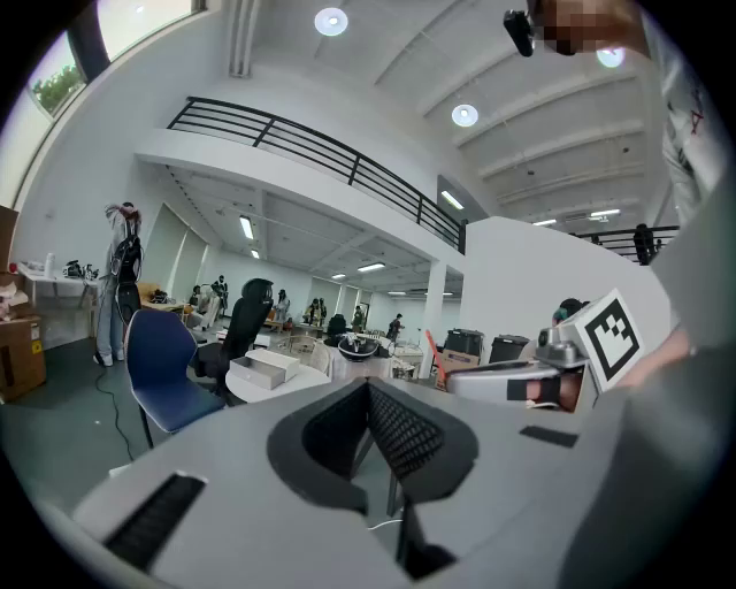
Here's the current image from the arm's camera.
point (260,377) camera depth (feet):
2.0
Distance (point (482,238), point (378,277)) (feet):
10.5
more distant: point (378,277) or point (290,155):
point (378,277)
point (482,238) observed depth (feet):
11.9
